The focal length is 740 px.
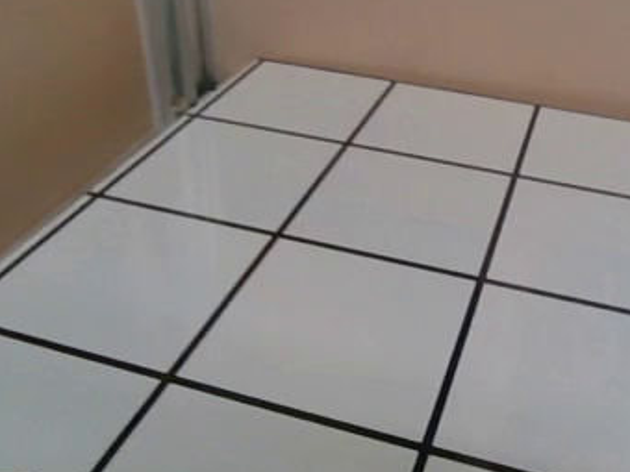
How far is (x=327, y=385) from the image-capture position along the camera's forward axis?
0.276 m

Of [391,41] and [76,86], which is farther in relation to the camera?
[391,41]

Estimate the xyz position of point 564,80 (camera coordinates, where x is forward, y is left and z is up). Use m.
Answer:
(0.471, -0.165, 0.103)

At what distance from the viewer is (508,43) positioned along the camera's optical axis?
472mm

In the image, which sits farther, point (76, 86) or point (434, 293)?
point (76, 86)

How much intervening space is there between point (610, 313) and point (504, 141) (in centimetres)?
15.9

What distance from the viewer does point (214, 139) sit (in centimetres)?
44.0

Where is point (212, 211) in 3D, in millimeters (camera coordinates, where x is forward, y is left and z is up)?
(377, 51, 12)

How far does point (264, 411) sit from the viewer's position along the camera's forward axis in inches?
10.51

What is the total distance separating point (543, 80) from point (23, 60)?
31.4 centimetres

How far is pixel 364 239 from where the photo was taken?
355 mm

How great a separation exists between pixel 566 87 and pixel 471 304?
0.227 m

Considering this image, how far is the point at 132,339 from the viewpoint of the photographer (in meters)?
0.300

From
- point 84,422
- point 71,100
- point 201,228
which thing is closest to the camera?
point 84,422

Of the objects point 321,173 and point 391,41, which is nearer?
point 321,173

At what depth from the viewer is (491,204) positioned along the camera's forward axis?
0.379 meters

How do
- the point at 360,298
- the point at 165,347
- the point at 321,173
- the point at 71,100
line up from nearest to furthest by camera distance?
the point at 165,347 < the point at 360,298 < the point at 321,173 < the point at 71,100

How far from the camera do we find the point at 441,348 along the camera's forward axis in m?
0.291

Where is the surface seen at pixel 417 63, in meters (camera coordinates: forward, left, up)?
(0.503, -0.071, 0.119)

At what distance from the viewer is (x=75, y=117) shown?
0.449 metres

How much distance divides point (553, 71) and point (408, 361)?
27.2 cm

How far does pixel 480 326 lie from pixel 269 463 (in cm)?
10.7

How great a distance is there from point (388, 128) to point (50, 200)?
20.0 cm
